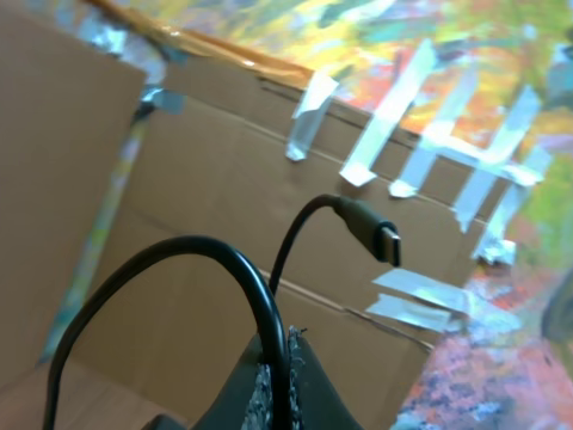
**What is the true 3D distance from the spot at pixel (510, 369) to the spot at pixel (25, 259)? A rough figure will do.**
104 cm

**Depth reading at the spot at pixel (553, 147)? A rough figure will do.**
81 cm

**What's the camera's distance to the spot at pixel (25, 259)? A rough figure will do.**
71 cm

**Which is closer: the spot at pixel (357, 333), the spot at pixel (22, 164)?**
the spot at pixel (22, 164)

